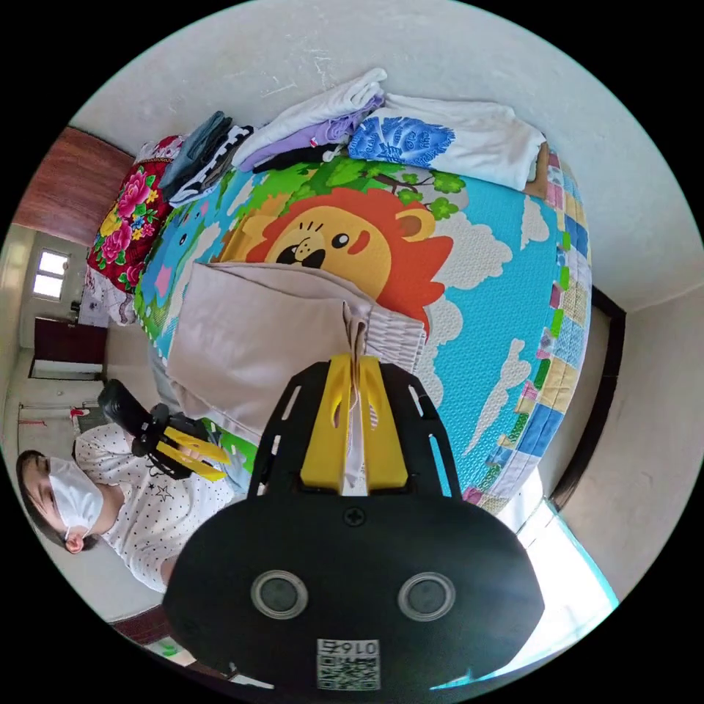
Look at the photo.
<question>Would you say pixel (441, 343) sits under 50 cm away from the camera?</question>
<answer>yep</answer>
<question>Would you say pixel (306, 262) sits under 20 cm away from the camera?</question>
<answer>nope</answer>
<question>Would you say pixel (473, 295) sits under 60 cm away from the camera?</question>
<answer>yep</answer>
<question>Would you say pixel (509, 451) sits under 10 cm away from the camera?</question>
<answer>nope</answer>
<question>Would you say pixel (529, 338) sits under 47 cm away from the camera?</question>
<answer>yep</answer>
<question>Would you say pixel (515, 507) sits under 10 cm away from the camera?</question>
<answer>nope</answer>
